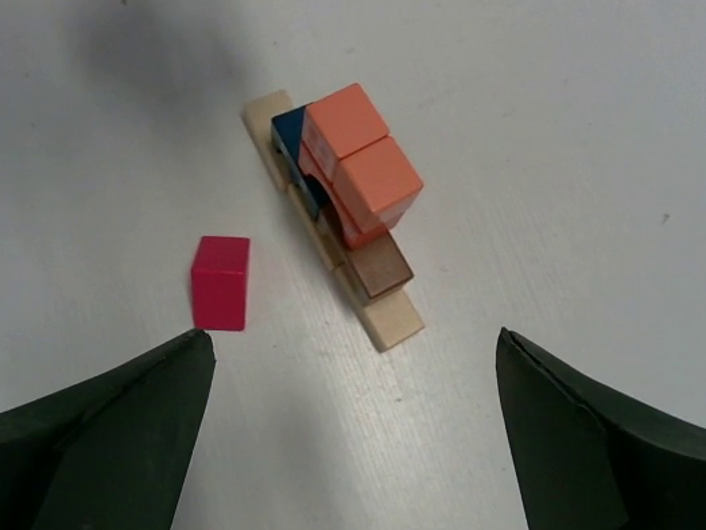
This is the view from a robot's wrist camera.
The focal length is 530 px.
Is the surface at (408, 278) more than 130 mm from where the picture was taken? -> yes
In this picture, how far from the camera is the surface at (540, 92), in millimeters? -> ~391 mm
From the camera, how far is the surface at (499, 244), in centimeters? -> ~35.6 cm
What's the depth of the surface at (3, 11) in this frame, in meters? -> ~0.348 m
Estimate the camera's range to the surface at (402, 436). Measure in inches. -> ~12.5 in
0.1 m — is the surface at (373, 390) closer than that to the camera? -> no
